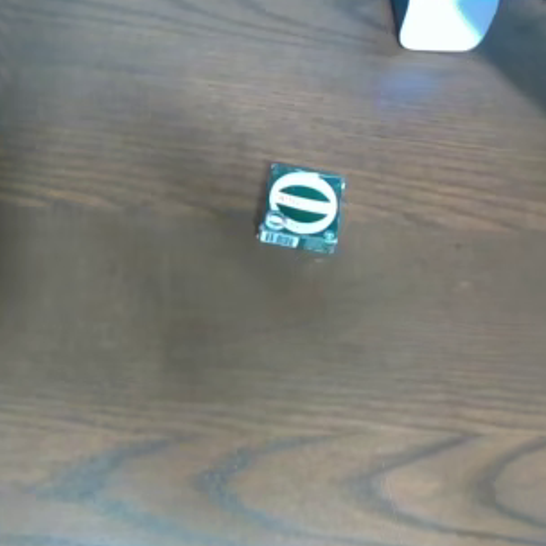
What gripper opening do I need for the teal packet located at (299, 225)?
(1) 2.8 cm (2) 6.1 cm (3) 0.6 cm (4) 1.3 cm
(2) 6.1 cm
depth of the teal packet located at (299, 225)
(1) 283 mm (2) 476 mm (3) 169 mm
(2) 476 mm
